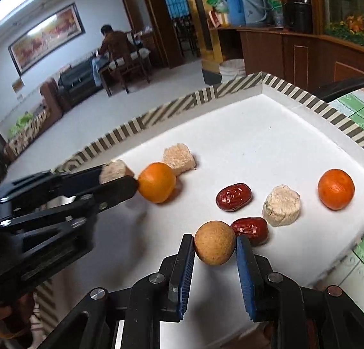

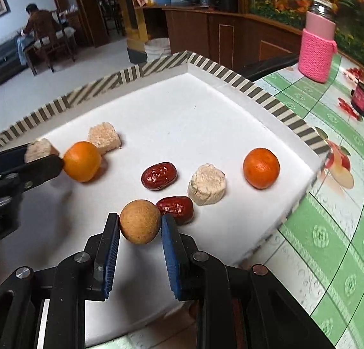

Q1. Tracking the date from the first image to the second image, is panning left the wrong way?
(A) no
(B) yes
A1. (A) no

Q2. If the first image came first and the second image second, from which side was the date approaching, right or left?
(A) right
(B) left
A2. (A) right

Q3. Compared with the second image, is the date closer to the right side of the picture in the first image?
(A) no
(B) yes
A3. (B) yes

